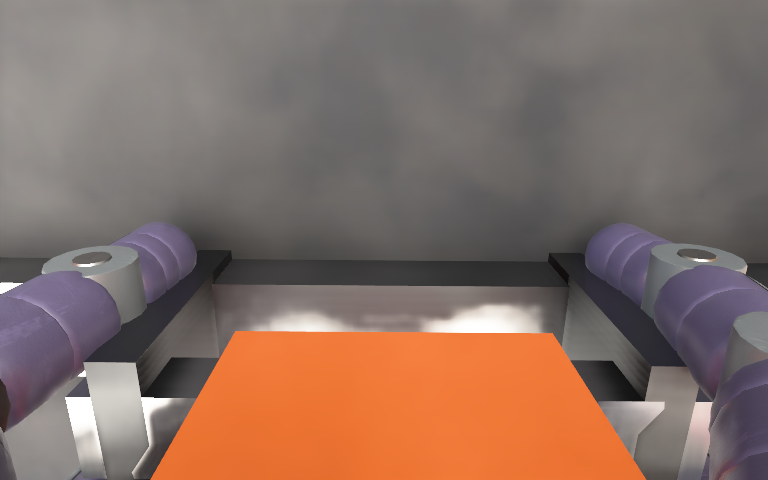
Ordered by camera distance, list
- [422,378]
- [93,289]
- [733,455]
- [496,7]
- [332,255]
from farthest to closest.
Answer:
[332,255] → [496,7] → [93,289] → [422,378] → [733,455]

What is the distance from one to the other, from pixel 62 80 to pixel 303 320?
0.096 metres

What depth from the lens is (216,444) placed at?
0.067 metres

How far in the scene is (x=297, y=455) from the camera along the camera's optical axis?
0.215 feet

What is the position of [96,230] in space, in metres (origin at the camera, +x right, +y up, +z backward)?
(-0.089, 0.003, -0.158)

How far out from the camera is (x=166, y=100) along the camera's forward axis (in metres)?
0.146

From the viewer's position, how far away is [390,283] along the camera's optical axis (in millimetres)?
144

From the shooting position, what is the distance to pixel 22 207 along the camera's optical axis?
0.156 metres

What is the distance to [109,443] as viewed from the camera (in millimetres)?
105

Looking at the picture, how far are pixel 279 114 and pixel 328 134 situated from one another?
15mm

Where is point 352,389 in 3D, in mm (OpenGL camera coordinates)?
(-5, -23, -79)

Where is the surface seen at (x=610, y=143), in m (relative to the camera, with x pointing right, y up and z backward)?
(0.066, 0.028, -0.150)

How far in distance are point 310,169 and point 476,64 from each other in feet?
0.185

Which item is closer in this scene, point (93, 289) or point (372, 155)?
point (93, 289)

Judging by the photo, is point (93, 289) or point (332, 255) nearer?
point (93, 289)

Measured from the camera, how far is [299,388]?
0.260 feet

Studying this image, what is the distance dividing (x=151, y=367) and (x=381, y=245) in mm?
76

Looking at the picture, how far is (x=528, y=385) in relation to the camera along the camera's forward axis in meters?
0.080

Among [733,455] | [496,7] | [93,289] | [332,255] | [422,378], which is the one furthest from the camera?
[332,255]

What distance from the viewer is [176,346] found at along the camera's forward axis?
118mm

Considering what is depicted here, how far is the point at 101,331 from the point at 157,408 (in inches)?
0.76

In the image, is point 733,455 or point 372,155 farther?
point 372,155

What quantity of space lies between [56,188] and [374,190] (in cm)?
9.6
